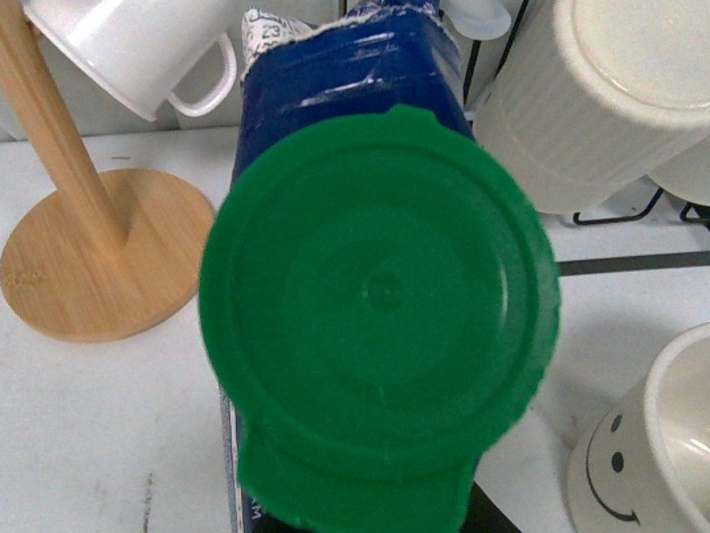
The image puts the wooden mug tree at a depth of 30.2 cm.
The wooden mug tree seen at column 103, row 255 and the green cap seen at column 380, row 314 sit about 27.3 cm from each other.
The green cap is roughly 3.7 cm across.
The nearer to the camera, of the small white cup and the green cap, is the green cap.
